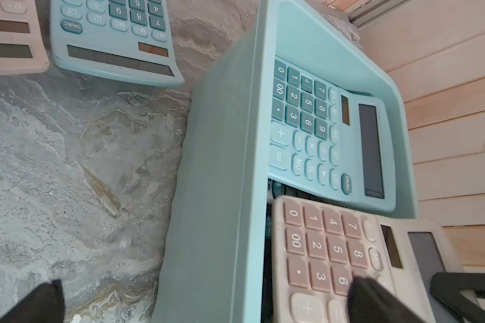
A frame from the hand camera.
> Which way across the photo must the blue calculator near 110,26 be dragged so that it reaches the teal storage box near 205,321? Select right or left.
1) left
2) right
2
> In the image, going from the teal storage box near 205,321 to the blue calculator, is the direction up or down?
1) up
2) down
1
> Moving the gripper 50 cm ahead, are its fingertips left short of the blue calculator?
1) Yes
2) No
2
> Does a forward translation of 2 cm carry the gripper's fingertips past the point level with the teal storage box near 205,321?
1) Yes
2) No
2
